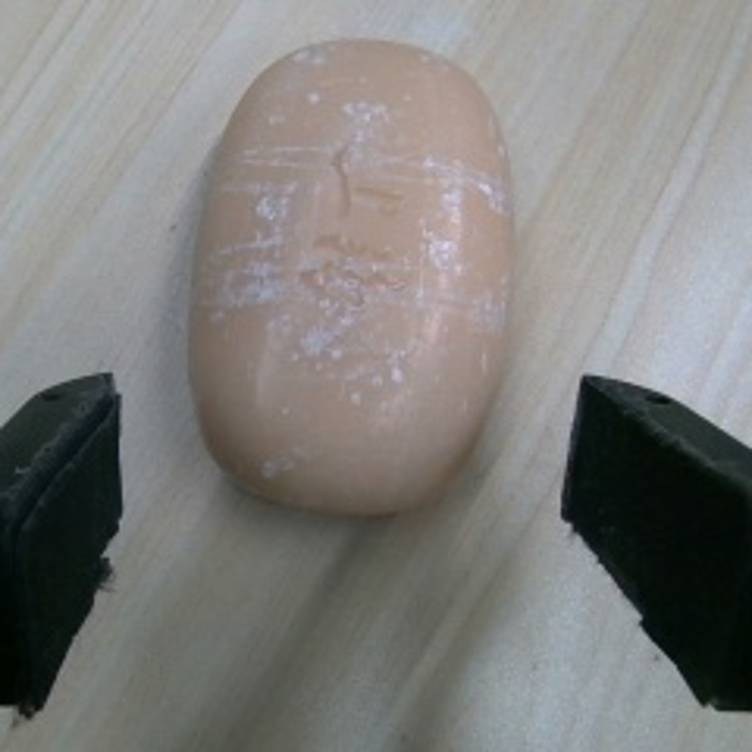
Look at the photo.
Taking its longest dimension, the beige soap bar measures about 9cm.
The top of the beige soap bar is 3cm above the table.
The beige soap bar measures 5cm across.
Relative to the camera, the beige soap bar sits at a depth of 11cm.
